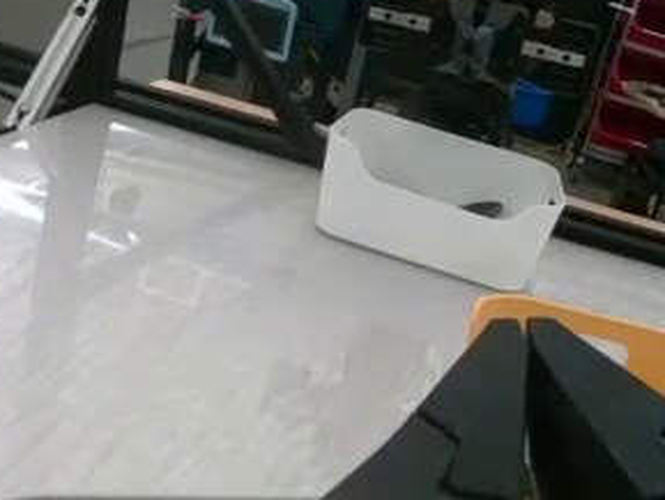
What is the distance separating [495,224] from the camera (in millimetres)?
568

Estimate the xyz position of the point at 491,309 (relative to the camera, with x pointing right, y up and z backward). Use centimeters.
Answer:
(8.2, -3.1, -37.4)

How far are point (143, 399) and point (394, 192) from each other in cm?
26.9

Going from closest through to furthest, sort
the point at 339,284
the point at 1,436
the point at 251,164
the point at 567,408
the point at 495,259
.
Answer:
the point at 567,408, the point at 1,436, the point at 339,284, the point at 495,259, the point at 251,164

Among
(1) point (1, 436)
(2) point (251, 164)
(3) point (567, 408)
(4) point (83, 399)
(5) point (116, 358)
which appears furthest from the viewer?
(2) point (251, 164)

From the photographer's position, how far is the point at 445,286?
57.0cm

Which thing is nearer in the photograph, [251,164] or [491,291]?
[491,291]

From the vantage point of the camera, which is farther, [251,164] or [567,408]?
[251,164]

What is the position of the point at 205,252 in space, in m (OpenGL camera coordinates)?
(-0.084, -0.001, -0.532)

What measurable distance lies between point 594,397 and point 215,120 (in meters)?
0.73

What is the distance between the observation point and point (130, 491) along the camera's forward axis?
319 millimetres

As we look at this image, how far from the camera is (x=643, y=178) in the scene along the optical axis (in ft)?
9.72

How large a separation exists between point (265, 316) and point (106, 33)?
413 millimetres

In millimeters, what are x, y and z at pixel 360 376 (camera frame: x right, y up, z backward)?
(17, -72, -432)

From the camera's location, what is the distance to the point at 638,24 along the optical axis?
13.243ft

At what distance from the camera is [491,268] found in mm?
584

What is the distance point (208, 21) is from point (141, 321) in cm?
252.9

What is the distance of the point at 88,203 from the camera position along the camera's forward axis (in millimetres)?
557

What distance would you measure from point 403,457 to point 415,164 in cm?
63.8

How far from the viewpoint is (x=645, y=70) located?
160.95 inches

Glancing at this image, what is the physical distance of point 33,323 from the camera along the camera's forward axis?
1.349 feet

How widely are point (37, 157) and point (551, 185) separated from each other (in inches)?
16.64

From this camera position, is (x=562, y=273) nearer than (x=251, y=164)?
Yes
